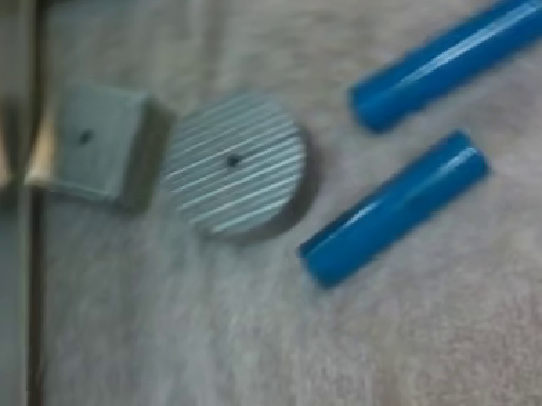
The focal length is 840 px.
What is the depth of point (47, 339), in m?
0.322
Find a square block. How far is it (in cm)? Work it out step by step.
Pixel: (98, 147)
Endpoints: (85, 199), (118, 87)
Size in pixels = sqrt((118 - 85)**2 + (199 - 87)**2) = 117 px
True size ~ 4.1 cm
Depth = focal length * true size / size in pixels = 840 * 4.1 / 117 = 29.4 cm
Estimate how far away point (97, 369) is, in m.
0.312
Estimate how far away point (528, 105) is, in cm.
26.3
